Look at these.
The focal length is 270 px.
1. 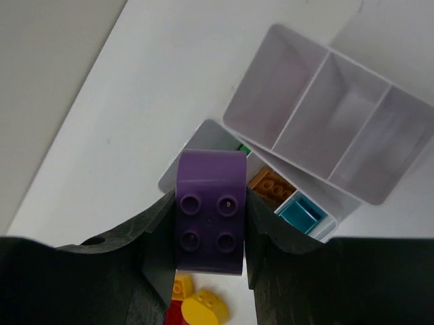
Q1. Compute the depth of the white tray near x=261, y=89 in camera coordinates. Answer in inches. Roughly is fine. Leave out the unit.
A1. 10

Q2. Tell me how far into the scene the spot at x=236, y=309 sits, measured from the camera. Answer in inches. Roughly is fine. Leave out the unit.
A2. 15

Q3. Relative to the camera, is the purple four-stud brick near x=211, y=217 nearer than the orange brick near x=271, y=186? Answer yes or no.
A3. Yes

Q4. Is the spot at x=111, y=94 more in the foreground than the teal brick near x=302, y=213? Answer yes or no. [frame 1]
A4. No

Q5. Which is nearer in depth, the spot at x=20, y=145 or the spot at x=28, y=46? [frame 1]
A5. spot at x=28, y=46

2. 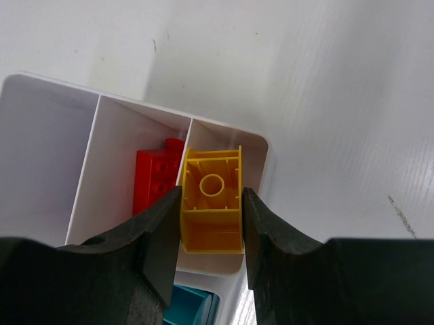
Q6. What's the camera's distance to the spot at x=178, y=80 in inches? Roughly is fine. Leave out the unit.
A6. 11

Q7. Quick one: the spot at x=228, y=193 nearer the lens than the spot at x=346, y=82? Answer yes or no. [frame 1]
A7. Yes

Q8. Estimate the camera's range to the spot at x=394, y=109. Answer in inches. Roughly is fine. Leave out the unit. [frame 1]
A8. 11

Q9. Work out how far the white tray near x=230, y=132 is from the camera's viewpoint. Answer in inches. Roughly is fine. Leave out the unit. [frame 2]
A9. 7

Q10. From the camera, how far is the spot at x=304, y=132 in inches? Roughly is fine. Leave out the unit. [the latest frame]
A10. 9

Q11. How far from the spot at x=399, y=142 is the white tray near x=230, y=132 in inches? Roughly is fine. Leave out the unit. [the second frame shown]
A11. 5

